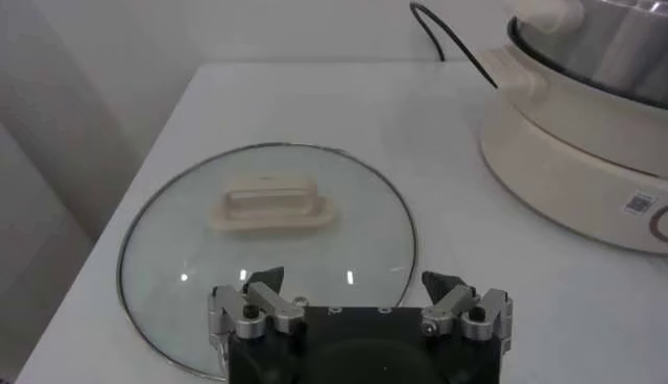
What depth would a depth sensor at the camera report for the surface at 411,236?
35.0 centimeters
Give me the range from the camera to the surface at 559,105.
31.5 centimeters
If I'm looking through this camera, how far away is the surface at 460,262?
33.6 centimeters
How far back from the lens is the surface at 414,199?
39.6 centimeters
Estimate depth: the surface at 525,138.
36.1 centimeters
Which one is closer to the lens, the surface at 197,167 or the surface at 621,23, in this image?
the surface at 621,23
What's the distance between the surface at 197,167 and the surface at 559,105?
39.0 centimeters
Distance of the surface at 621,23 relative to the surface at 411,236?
24.4 centimeters
